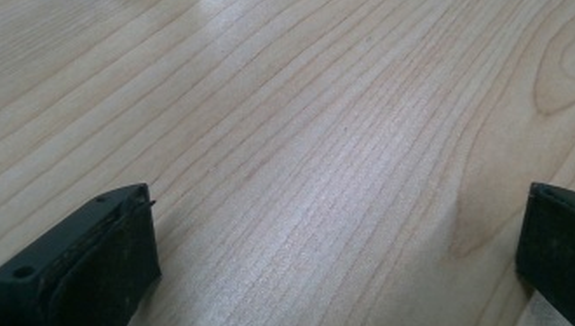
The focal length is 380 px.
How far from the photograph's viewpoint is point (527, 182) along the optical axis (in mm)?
104

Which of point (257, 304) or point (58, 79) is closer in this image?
point (257, 304)

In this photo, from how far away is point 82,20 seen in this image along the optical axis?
0.138m

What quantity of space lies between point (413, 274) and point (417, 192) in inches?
0.90

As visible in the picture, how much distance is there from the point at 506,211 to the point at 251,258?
69mm

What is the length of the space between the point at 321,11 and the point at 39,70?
0.098m

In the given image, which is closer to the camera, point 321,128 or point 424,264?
point 424,264

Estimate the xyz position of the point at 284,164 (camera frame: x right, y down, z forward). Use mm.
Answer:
(-1, 1, 108)

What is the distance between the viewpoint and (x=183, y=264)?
95mm

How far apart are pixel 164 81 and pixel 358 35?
6.7 centimetres

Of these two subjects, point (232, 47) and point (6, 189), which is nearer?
point (6, 189)

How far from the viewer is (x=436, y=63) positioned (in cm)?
12.5

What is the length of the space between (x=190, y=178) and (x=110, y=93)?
0.042 metres

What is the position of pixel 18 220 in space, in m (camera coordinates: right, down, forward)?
(-0.072, 0.016, 0.102)

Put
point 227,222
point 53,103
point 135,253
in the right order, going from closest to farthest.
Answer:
point 135,253 → point 227,222 → point 53,103

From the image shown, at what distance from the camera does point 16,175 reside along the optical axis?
0.109m

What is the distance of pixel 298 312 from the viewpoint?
0.088 meters

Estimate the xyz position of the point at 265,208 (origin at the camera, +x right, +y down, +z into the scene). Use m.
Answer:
(-0.006, 0.012, 0.102)

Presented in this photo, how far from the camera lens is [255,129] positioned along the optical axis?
0.114 meters

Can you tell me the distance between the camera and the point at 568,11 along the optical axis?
0.136 meters

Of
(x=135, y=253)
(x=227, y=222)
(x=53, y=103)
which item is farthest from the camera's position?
(x=53, y=103)

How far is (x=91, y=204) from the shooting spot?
0.073 m
